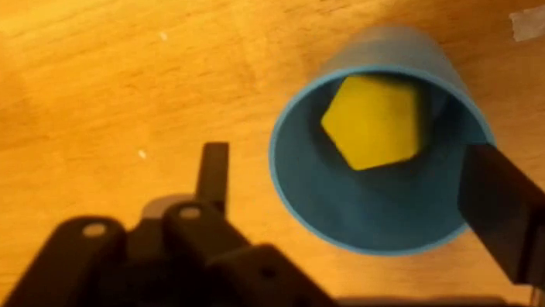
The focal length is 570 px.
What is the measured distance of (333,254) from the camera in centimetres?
32.3

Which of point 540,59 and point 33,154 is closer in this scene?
point 540,59

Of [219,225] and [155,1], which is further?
[155,1]

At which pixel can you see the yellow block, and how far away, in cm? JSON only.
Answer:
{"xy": [376, 123], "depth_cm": 21.2}

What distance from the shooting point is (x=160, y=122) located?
13.06 inches

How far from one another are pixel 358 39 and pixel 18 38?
221 millimetres

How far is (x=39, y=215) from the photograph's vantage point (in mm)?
390

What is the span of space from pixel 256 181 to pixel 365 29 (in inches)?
4.24

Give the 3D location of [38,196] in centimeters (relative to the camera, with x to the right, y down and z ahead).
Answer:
(-16.0, 2.9, 38.4)

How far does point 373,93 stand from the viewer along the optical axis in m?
0.210

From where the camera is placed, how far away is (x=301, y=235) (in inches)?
12.77

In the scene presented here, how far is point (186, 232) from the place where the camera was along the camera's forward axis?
0.113 m

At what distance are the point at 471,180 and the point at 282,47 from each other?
0.150 m

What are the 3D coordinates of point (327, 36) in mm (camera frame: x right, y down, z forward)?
(27, -58, 279)

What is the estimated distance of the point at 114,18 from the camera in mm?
319

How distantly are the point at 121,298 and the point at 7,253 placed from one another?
0.346 meters

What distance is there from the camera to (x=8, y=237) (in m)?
0.408
